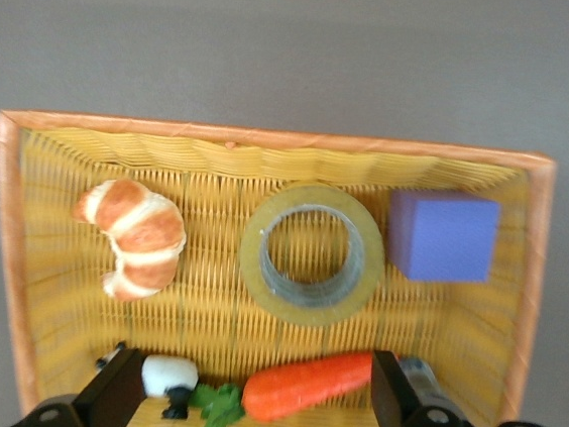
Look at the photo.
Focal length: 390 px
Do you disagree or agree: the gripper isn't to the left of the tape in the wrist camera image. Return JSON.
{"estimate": "disagree"}

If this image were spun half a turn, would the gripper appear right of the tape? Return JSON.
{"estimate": "yes"}

